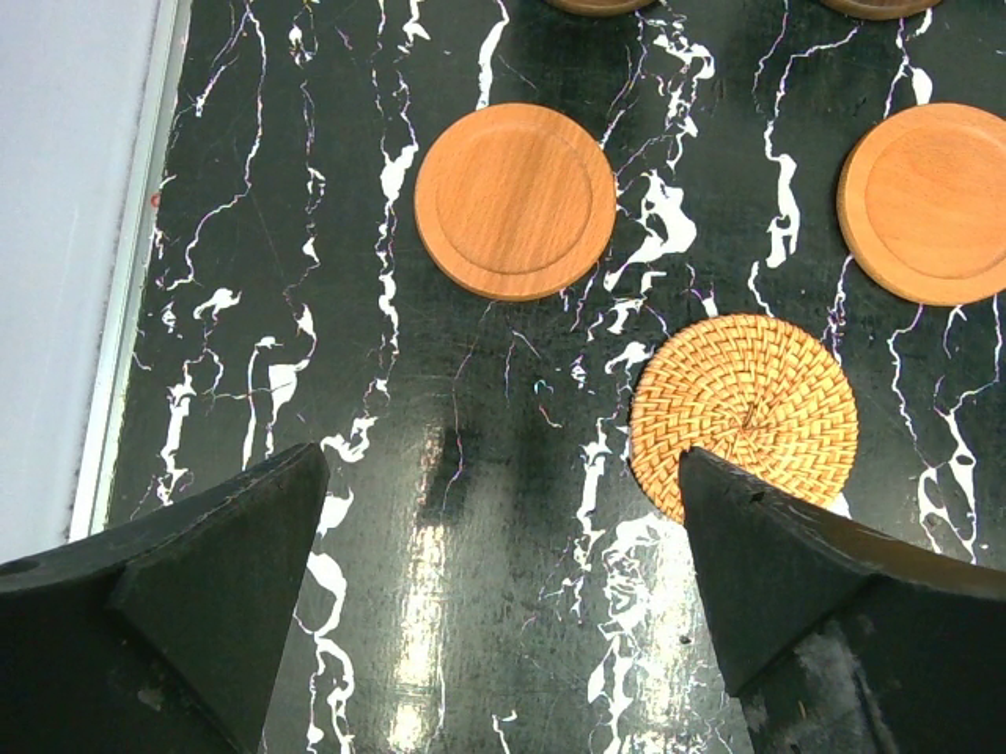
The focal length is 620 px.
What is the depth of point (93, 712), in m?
0.070
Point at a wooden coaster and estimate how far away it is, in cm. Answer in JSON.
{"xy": [514, 184], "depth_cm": 27.4}
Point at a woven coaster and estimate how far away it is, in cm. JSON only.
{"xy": [742, 385], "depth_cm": 26.4}
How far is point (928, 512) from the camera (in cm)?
26.3
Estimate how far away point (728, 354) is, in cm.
26.6
